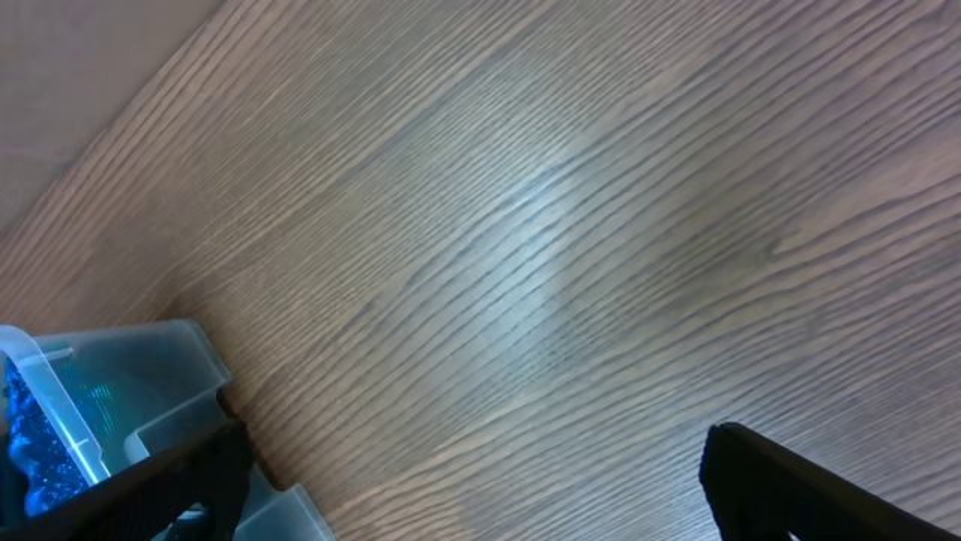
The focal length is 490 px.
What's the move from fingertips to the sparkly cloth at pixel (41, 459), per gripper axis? Measured from the fingertips in the gripper frame, the sparkly cloth lies 0.274 m to the left, 0.163 m down and 0.152 m forward.
